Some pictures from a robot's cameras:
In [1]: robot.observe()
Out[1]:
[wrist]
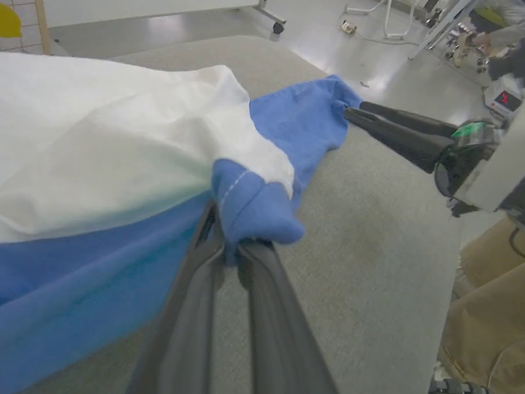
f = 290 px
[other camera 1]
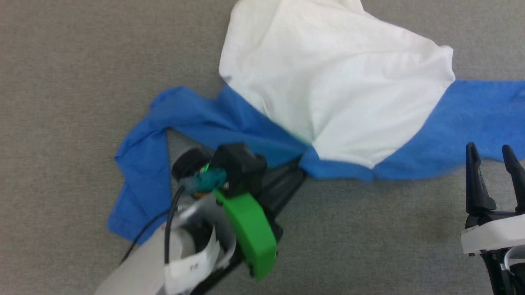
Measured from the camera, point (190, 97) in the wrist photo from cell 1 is 10.0 inches away.
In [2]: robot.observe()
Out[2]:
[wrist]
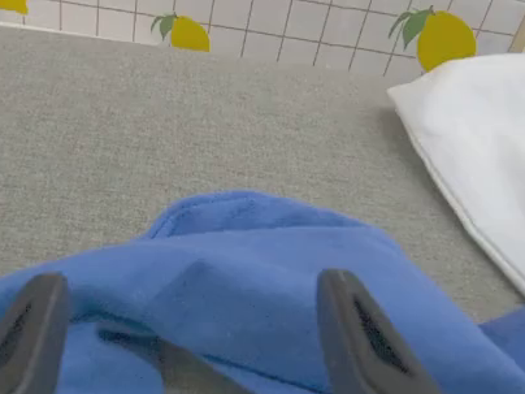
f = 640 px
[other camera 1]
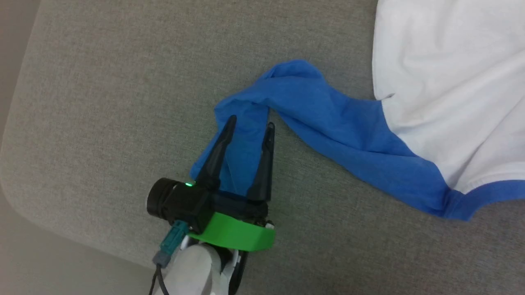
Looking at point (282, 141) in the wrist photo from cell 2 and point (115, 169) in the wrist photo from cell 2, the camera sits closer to point (115, 169) in the wrist photo from cell 2.
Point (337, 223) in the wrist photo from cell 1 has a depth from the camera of 11.6 inches.
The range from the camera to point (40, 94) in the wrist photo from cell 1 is 7.4 inches.
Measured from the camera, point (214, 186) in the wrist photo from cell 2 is 9.2 inches away.
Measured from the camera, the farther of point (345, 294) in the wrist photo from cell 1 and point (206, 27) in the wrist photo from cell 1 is point (206, 27) in the wrist photo from cell 1.
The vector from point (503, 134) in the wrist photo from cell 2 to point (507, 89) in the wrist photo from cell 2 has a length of 1.0 inches.
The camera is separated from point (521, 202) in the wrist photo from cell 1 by 8.9 inches.
